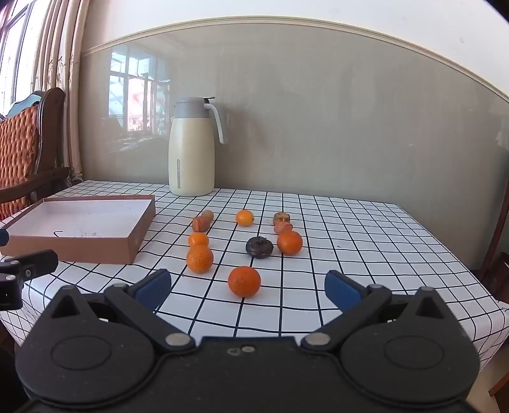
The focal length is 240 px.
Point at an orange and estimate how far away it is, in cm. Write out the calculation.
Location: (244, 280)
Edges: (227, 280), (260, 283)
Span in the image = sqrt((260 - 227)^2 + (283 - 280)^2) = 33 px
Actual span: about 3.9 cm
Distance from the camera = focal length * actual span / span in the image = 240 * 3.9 / 33 = 28.4 cm
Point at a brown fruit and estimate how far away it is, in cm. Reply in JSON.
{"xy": [280, 215], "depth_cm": 48.1}
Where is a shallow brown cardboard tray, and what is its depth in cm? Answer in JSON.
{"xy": [98, 250], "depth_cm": 30.6}
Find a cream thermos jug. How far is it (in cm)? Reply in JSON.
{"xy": [191, 162], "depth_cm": 60.0}
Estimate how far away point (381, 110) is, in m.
0.598
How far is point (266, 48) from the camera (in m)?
0.583
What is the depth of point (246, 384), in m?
0.042
